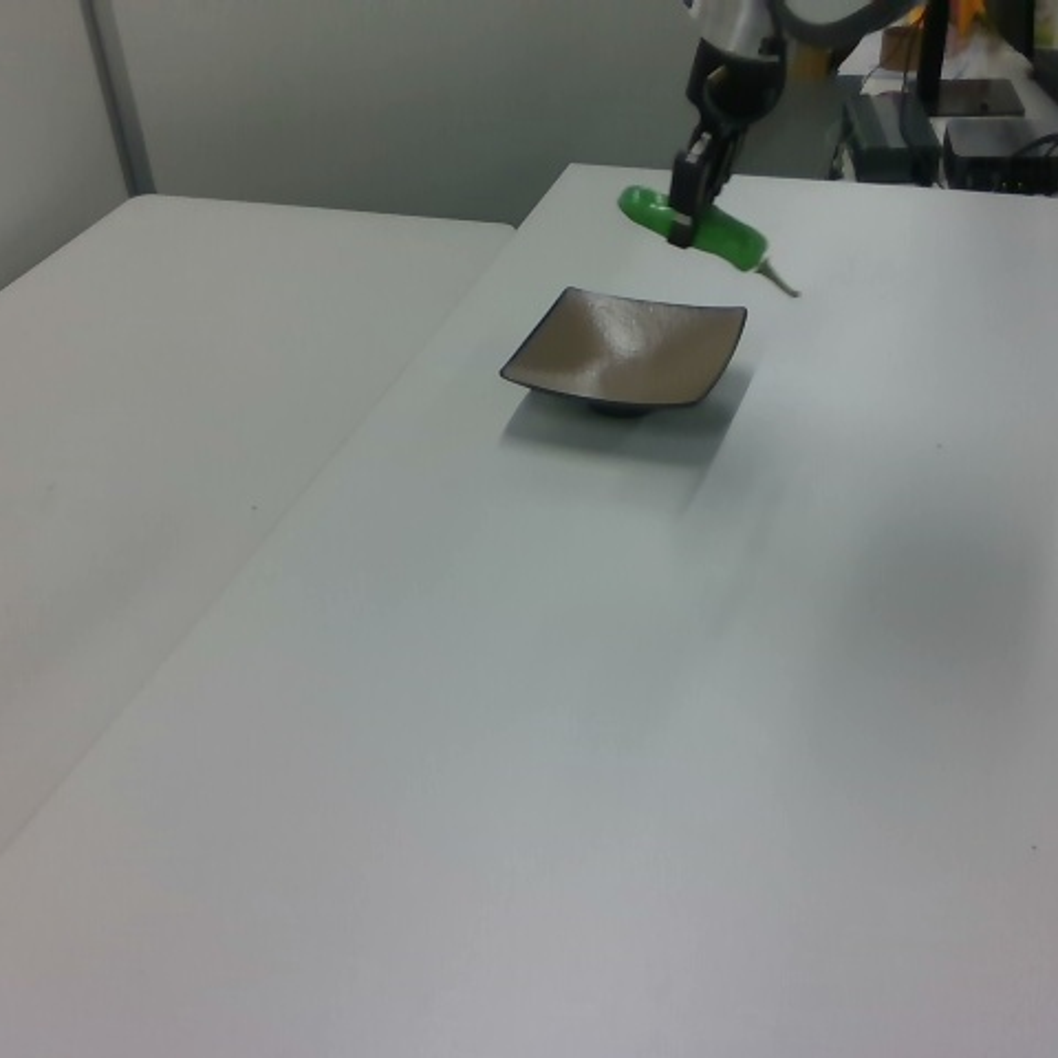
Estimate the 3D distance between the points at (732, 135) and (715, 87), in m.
0.069
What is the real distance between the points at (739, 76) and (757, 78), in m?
0.015
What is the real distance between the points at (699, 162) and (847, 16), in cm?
20.5
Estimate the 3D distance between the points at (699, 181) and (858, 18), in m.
0.223
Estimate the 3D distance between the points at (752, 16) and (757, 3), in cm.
1.1
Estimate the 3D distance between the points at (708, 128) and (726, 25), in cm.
8.8
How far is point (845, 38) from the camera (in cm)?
96.4
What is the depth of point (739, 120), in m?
1.131
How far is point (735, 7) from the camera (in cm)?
107.2
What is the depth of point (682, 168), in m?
1.141
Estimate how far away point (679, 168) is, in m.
1.143
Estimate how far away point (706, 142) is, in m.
1.143
